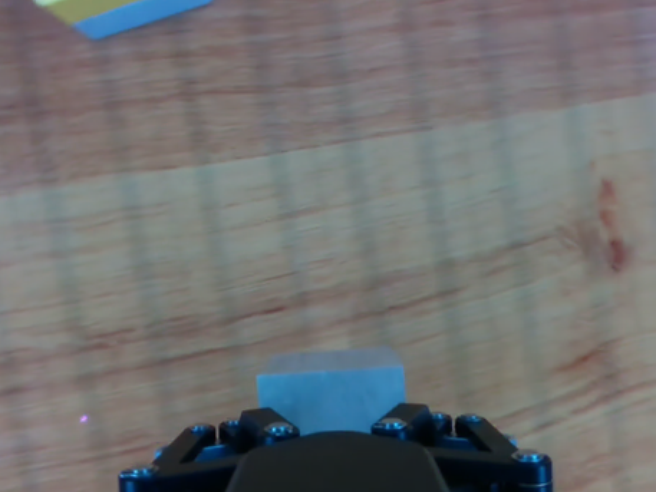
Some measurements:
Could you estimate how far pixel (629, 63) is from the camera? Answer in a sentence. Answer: Pixel (629, 63) lies at roughly 13.7 in from the camera.
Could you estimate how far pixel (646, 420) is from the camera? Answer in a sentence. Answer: Pixel (646, 420) lies at roughly 14.1 in from the camera.
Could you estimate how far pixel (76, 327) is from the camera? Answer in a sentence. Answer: Pixel (76, 327) lies at roughly 13.9 in from the camera.
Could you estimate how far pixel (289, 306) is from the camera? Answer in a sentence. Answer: Pixel (289, 306) lies at roughly 13.9 in from the camera.
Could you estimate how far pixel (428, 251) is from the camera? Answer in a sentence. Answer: Pixel (428, 251) lies at roughly 13.9 in from the camera.
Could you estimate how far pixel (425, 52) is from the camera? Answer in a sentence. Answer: Pixel (425, 52) lies at roughly 13.6 in from the camera.
